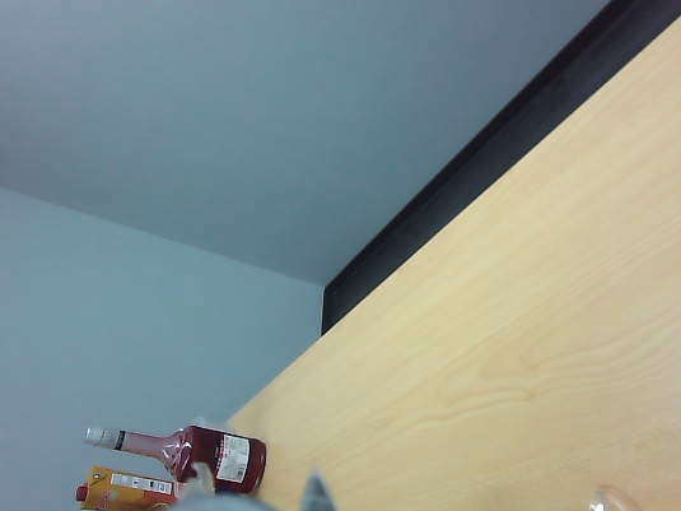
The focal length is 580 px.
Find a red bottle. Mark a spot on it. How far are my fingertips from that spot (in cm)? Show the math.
Where the fingertips would meet: pixel (258, 488), depth ≈ 9.6 cm
Red bottle: pixel (236, 459), depth ≈ 93.4 cm
Ahead = object depth - fingertip depth = 93.4 - 9.6 = 83.8 cm
Right of the fingertips ≈ -11.4 cm
Down from the fingertips ≈ 27.8 cm
Straight-line distance = √(ahead² + right² + down²) = √(83.8² + (-11.4)² + 27.8²) = 89.0 cm
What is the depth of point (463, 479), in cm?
50.2
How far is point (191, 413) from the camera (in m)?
2.100
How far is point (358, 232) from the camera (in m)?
2.387
